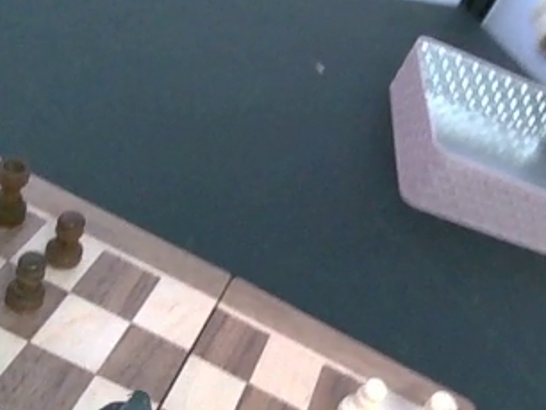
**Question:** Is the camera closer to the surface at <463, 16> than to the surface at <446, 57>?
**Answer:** Nope.

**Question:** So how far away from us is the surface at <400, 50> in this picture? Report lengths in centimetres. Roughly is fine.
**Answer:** About 68cm.

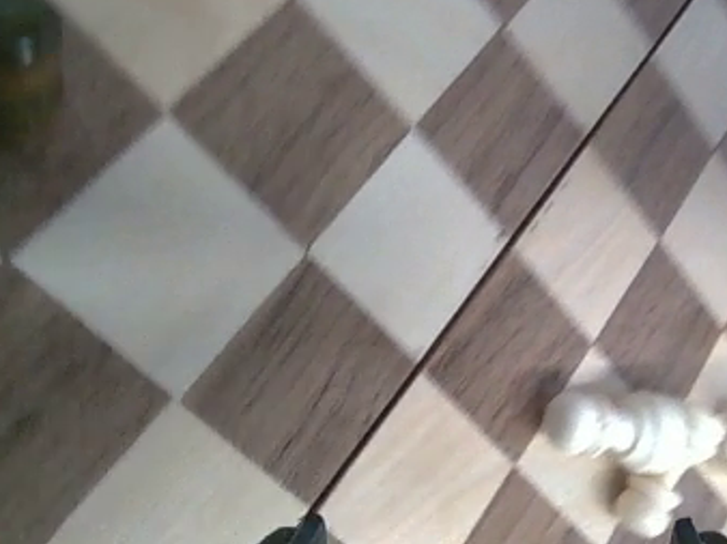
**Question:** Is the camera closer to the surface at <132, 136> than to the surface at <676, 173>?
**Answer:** Yep.

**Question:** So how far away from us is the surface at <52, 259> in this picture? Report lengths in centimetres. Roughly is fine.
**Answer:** About 12cm.

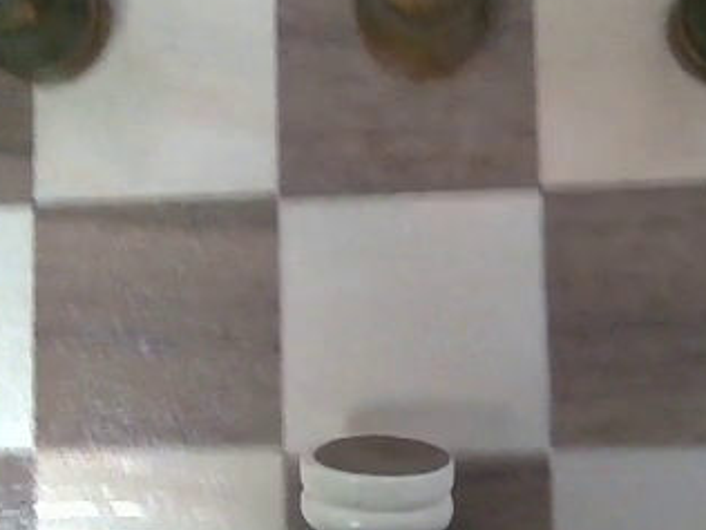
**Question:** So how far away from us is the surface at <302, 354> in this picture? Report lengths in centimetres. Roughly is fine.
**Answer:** About 10cm.

